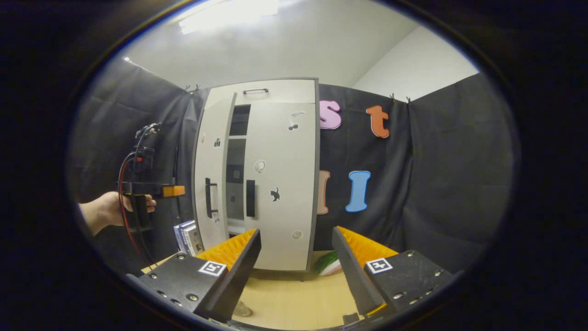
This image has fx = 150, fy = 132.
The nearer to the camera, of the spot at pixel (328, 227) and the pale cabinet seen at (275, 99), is the pale cabinet seen at (275, 99).
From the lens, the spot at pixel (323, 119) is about 895 millimeters away.
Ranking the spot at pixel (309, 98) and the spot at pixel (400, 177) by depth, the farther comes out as the spot at pixel (400, 177).
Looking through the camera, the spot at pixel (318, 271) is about 614 millimeters away.
